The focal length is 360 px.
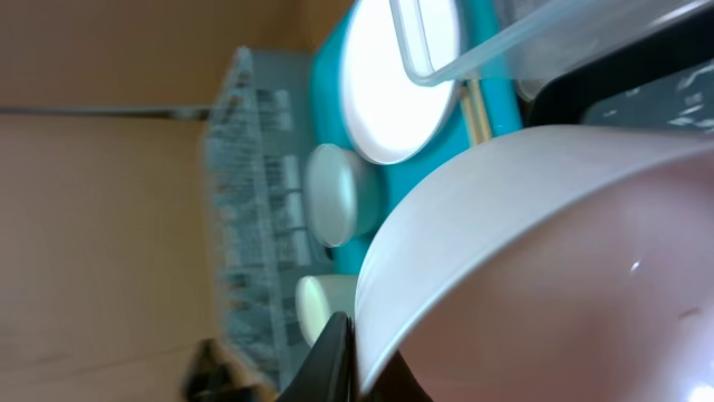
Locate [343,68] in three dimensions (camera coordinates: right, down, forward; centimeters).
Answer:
(-1.2, -15.2, 42.0)

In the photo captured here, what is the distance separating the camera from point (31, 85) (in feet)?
2.358

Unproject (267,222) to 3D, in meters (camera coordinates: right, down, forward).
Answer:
(-0.113, 0.030, 0.474)

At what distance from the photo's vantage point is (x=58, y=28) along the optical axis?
552 millimetres

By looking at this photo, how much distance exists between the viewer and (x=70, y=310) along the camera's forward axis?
883 millimetres

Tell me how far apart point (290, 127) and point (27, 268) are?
2.701ft

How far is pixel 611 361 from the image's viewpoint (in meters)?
0.118

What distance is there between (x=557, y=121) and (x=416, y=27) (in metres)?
0.097

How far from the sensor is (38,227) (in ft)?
2.898

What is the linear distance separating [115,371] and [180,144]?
2.054 ft

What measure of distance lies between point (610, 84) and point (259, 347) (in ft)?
2.189

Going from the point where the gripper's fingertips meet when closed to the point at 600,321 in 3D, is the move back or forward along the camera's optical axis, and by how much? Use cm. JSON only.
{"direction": "forward", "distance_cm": 2.6}

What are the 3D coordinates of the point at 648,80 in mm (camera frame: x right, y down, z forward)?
(153, -61, 186)

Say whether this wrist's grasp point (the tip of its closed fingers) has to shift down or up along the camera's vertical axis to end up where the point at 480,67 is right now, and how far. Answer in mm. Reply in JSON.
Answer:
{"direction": "up", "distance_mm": 97}

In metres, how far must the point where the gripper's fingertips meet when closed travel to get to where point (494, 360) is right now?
0.065

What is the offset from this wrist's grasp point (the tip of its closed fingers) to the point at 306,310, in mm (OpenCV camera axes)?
(-55, 94, 324)

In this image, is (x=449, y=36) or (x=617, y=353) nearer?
(x=617, y=353)

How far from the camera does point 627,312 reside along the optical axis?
0.116 meters

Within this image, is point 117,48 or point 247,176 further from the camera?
point 247,176

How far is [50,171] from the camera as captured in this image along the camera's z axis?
2.996ft

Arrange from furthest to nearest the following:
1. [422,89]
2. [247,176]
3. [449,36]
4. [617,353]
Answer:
[247,176] > [422,89] > [449,36] > [617,353]

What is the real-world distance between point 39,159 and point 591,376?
3.891 ft

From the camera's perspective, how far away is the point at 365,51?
398mm

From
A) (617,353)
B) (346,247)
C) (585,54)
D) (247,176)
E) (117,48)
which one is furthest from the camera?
(247,176)

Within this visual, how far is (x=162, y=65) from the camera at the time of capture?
27.45 inches

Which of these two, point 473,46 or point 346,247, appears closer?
point 473,46

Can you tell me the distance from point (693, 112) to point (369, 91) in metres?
0.286
